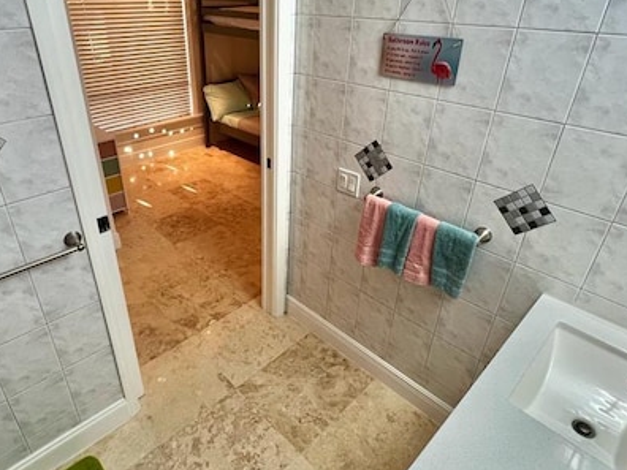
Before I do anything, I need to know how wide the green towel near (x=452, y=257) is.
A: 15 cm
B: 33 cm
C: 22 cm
A
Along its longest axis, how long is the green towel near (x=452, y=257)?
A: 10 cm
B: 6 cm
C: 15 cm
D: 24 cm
D
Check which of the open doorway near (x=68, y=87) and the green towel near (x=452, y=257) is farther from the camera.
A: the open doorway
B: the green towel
B
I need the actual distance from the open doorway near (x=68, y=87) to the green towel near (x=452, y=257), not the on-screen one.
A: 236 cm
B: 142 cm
B
